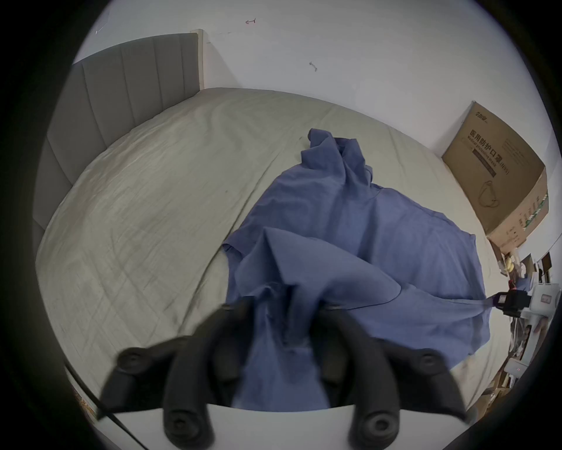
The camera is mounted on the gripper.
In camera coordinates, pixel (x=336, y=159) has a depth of 25.3 cm.
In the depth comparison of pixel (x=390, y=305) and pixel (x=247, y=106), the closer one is pixel (x=390, y=305).
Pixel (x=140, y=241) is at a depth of 17.1 cm.
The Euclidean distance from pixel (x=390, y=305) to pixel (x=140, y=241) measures 33.8 cm.
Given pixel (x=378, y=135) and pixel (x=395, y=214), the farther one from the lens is pixel (x=378, y=135).
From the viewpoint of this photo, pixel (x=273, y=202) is 22.2 cm away.
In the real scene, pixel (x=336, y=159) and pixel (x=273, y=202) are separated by 13.2 cm, point to point.
